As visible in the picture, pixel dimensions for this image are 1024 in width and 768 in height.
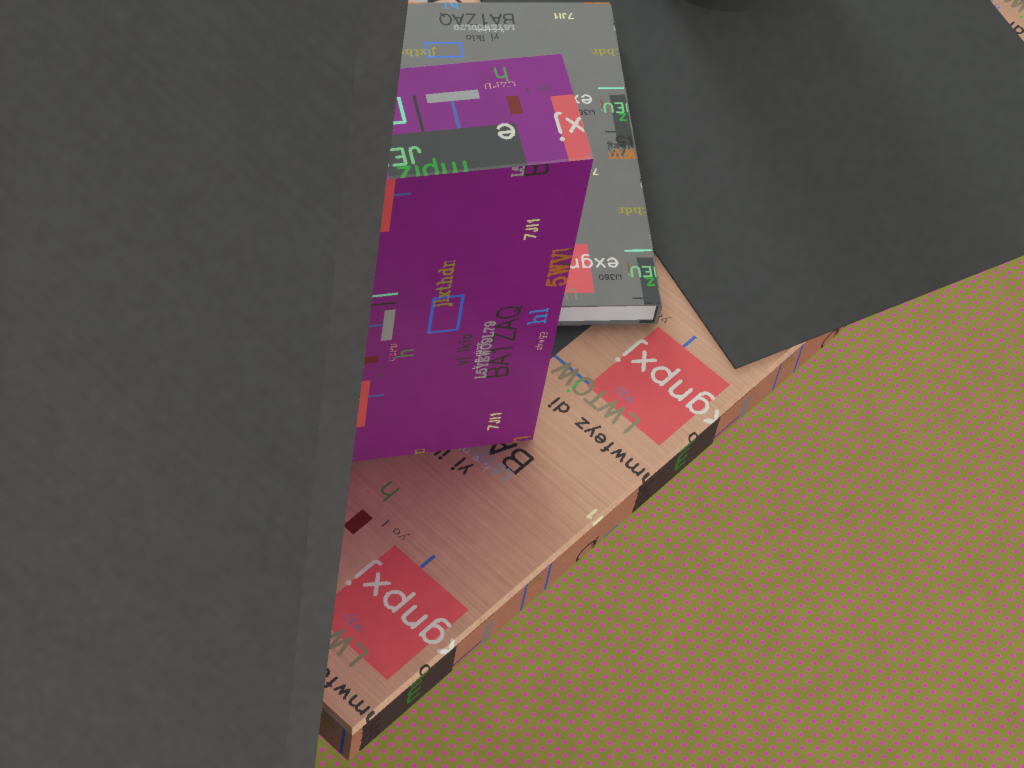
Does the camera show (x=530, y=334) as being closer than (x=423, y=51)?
Yes

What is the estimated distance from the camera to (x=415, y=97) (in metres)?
1.148

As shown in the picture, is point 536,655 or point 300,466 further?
point 536,655

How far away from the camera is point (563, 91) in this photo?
1.159 meters

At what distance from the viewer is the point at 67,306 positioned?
102.1cm

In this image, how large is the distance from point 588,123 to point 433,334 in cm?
23.0

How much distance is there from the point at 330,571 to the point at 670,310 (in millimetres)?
383

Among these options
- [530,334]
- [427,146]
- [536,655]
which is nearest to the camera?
[427,146]

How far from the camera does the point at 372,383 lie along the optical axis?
1.241 m

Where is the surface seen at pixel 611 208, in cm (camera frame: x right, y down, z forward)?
(5.0, -8.8, 137.7)

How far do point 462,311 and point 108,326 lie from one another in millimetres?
241

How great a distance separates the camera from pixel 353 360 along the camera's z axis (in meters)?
0.917

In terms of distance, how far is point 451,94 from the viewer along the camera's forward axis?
1151 mm

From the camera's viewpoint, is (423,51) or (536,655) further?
(536,655)

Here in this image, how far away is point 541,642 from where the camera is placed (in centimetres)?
230.7

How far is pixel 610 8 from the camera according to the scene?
1457 millimetres

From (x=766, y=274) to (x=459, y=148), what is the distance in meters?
0.294

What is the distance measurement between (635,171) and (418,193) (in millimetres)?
279

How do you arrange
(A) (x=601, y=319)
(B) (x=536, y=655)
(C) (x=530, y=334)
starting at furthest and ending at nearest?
(B) (x=536, y=655), (A) (x=601, y=319), (C) (x=530, y=334)

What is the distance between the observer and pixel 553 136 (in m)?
1.144

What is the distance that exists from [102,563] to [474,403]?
8.26 inches

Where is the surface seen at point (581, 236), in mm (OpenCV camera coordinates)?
(35, -73, 1364)

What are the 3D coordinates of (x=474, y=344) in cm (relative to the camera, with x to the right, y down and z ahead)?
(-1.7, -1.8, 123.4)
